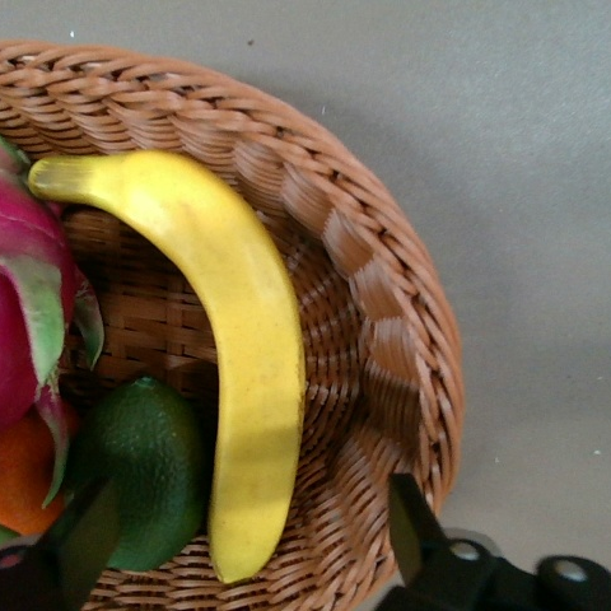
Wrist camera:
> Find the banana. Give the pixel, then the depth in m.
(x=245, y=355), 0.19 metres
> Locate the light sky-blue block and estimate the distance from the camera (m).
Not visible
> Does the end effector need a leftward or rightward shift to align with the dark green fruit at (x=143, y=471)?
Left
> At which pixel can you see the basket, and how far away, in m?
(x=386, y=320), 0.19 metres
